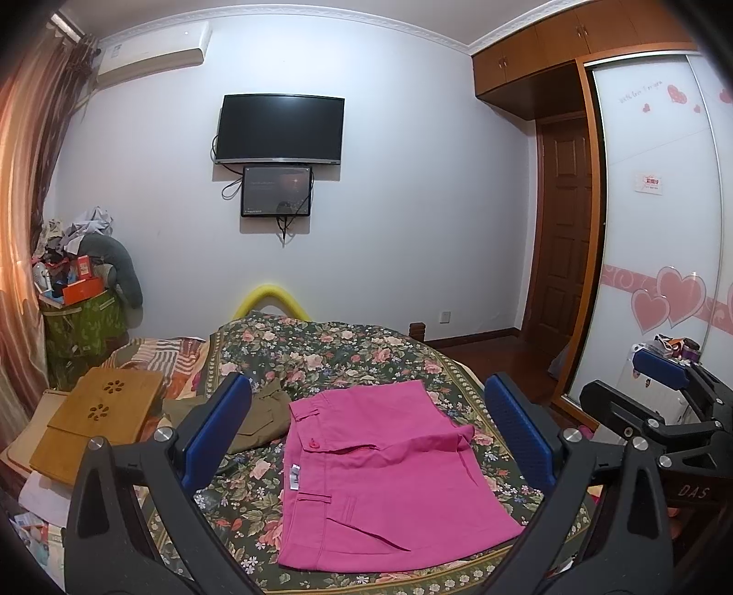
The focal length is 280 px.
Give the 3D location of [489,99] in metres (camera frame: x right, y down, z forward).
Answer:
(0.970, -1.561, 1.699)

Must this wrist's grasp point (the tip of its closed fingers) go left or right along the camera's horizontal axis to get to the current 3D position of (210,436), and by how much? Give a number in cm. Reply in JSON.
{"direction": "left", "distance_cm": 5.4}

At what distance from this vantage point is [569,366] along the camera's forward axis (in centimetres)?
122.1

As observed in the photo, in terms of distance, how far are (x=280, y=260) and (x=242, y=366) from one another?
3.129 ft

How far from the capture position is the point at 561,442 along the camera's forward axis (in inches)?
2.49

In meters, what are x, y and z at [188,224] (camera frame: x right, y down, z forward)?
(-1.033, -0.405, 1.351)

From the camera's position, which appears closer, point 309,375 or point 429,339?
point 309,375

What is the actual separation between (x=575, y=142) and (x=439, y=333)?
6.421 feet

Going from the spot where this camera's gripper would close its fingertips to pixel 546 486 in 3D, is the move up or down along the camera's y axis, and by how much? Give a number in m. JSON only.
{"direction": "down", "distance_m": 0.023}

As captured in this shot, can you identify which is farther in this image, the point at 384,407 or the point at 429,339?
the point at 429,339

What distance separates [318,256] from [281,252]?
0.728 ft

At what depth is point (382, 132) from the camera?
5.197ft

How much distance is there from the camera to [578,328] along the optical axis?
1.170m

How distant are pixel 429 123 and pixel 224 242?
1546 mm

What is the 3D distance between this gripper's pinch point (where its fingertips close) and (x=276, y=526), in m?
0.311

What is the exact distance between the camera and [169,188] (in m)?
1.250

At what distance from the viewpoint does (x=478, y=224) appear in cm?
200.3

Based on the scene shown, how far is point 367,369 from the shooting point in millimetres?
768

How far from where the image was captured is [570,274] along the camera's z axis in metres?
1.796

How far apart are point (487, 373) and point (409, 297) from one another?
77.6cm

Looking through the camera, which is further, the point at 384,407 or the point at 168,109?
the point at 168,109

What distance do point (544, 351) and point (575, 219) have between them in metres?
1.130

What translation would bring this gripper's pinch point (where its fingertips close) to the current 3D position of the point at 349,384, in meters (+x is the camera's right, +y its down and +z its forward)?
(-0.045, 0.182, 0.525)

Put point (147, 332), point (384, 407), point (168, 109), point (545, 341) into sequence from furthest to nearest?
point (545, 341) > point (147, 332) > point (168, 109) > point (384, 407)

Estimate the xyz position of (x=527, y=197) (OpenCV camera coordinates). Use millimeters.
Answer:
(1426, -875, 2125)

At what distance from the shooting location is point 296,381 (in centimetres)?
74.2

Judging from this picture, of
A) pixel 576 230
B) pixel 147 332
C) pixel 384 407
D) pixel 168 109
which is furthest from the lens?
pixel 576 230
